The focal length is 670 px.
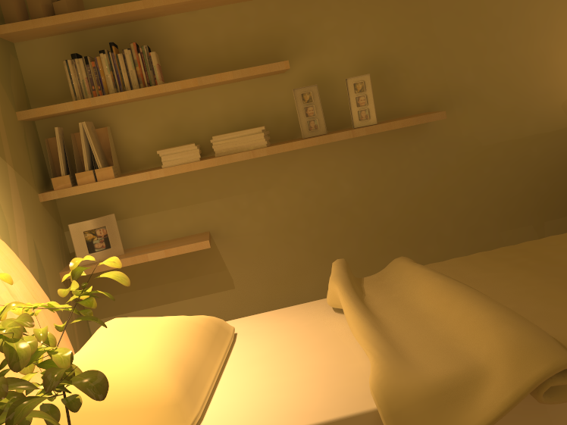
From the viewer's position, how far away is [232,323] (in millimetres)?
2573

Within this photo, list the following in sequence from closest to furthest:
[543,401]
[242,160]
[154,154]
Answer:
[543,401]
[242,160]
[154,154]

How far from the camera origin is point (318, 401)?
5.67 ft

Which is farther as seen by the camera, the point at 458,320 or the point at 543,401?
the point at 458,320

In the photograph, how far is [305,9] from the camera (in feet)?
11.9

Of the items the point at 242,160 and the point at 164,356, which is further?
the point at 242,160

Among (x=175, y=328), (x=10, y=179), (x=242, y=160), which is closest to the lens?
(x=175, y=328)

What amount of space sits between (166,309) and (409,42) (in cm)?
200

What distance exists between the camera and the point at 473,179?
3.84 metres

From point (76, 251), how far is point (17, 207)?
52 cm

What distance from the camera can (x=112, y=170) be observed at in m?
3.37

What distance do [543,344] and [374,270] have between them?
7.45ft

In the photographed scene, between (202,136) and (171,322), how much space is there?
5.47ft

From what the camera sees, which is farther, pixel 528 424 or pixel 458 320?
pixel 458 320

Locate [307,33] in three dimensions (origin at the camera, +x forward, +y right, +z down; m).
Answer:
(3.65, 0.13, -0.96)

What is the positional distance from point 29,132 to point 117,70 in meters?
0.55

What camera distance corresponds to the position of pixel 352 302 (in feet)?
7.16

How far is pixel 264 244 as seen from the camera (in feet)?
12.4

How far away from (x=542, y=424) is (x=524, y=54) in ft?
8.68

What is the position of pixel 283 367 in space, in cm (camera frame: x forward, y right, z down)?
(201, 0, 47)

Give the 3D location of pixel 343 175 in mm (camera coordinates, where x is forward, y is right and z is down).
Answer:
(3764, 339, -208)

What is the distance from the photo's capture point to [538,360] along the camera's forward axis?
5.07 feet

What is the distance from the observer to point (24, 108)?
3.43 meters
